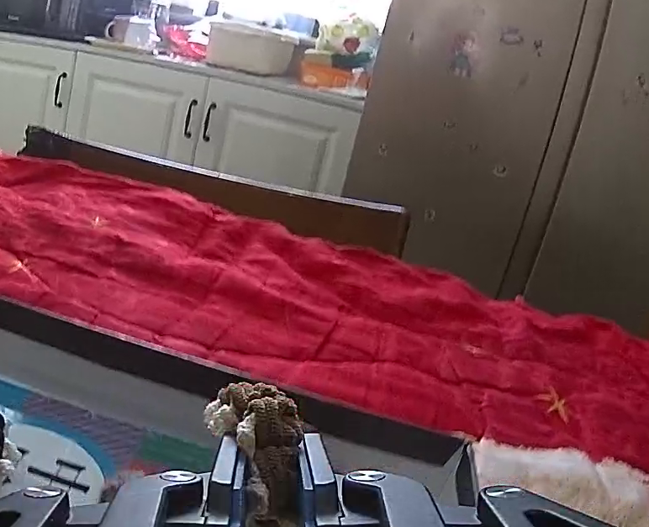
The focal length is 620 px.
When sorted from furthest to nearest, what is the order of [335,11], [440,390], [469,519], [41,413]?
[335,11]
[440,390]
[41,413]
[469,519]

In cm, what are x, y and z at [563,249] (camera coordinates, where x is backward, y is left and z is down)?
(-128.0, -51.4, -3.5)

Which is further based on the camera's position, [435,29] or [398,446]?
[435,29]

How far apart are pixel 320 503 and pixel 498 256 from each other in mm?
1272

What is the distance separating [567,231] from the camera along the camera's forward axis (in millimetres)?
1267

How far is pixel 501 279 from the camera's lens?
4.347 feet

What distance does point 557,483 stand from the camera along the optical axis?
280 mm

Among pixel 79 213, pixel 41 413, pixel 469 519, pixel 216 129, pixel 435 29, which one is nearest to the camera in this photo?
pixel 469 519

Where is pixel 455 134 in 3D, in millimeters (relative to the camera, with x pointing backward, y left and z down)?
(-1265, -272, -267)

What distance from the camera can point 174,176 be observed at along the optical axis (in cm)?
68.7

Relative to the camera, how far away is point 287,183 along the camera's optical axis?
171.9 centimetres

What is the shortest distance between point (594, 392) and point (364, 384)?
0.172 meters

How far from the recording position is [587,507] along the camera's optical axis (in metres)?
0.268

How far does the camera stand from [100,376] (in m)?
0.247

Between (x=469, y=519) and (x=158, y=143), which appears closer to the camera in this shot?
(x=469, y=519)

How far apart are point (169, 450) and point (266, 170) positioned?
1.526 metres

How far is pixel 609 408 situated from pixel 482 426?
0.356 ft

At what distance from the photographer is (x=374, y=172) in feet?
4.346

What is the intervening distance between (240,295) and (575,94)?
105.1cm

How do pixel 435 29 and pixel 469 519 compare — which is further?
pixel 435 29

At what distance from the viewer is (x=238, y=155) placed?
5.661ft

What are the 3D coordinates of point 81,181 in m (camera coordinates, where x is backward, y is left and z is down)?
(-0.520, 0.212, -0.074)

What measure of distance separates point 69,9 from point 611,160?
1556mm
